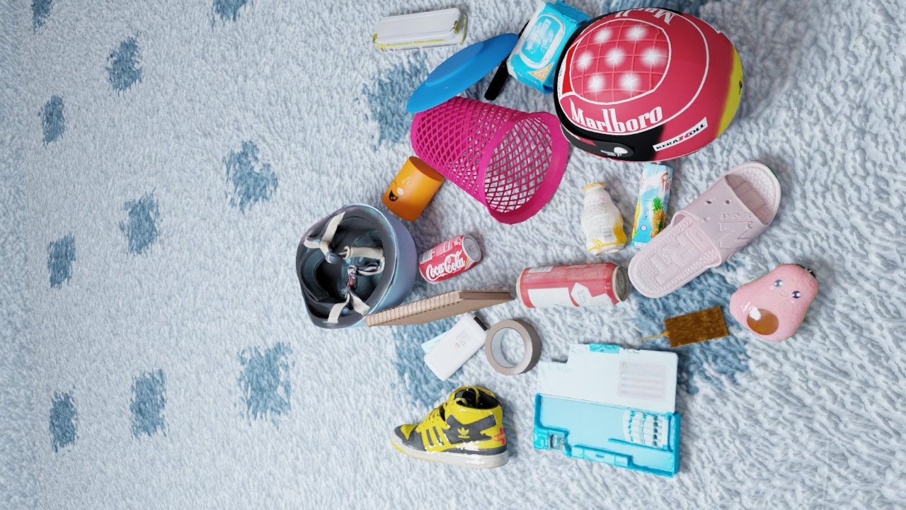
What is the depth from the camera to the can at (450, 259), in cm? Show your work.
Opposite edges: (420, 272), (478, 244)
Actual span parallel to the image plane ≈ 11.6 cm
Span in pixels = sqrt((478 - 420)^2 + (272 - 244)^2) = 64 px
Focal length ≈ 650 px
Distance = focal length * actual span / span in pixels = 650 * 11.6 / 64 = 117.8 cm
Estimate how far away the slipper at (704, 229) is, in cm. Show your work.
Opposite edges: (636, 289), (775, 176)
Actual span parallel to the image plane ≈ 24.6 cm
Span in pixels = sqrt((775 - 636)^2 + (289 - 176)^2) = 179 px
Distance = focal length * actual span / span in pixels = 650 * 24.6 / 179 = 89.3 cm
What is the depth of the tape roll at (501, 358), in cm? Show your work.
Opposite edges: (484, 347), (541, 347)
Actual span parallel to the image plane ≈ 9.6 cm
Span in pixels = 541 - 484 = 57 px
Distance = focal length * actual span / span in pixels = 650 * 9.6 / 57 = 109.5 cm
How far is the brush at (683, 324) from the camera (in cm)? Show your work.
Opposite edges: (638, 341), (724, 320)
Actual span parallel to the image plane ≈ 12.9 cm
Span in pixels = sqrt((724 - 638)^2 + (341 - 320)^2) = 89 px
Distance = focal length * actual span / span in pixels = 650 * 12.9 / 89 = 94.2 cm
